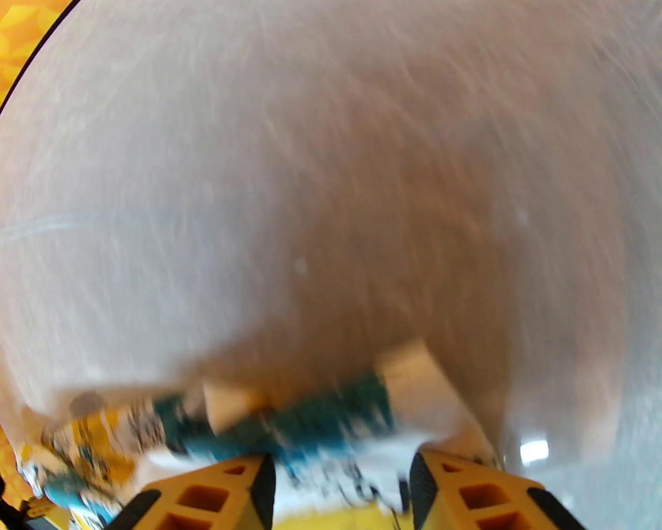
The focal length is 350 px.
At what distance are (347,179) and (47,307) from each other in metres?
0.172

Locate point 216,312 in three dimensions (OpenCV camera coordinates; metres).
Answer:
(-0.033, 0.009, 0.098)

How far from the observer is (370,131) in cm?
7.5

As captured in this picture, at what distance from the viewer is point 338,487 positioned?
0.095 m

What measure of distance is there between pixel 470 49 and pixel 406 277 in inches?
2.32

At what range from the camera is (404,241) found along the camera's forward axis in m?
0.078

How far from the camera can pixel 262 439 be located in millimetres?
89

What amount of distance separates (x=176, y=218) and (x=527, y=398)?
11.2 centimetres

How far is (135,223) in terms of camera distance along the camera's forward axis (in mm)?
102

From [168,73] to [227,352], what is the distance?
0.303ft

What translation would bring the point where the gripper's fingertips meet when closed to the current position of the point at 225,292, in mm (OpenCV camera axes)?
(-32, -46, 6)

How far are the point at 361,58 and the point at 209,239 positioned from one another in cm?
6.3

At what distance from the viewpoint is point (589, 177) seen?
0.060m

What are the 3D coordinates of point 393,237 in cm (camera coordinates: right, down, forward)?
(1.5, -1.0, 7.8)

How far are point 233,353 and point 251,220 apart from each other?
4.0cm

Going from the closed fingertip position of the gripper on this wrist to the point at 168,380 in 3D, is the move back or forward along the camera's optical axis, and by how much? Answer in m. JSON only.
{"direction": "forward", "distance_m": 0.023}

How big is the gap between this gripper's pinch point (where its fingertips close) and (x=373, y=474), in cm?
1.4

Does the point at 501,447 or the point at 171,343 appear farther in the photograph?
the point at 171,343

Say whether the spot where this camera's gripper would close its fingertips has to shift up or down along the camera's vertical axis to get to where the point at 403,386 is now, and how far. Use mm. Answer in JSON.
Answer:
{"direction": "up", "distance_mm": 24}

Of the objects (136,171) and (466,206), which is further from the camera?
(136,171)

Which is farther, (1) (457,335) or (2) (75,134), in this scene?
(2) (75,134)

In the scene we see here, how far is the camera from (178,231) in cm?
9.7

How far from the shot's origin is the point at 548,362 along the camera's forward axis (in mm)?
73

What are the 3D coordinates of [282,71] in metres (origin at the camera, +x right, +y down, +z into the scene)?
(-0.012, -0.054, 0.077)

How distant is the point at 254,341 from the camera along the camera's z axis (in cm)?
9.7
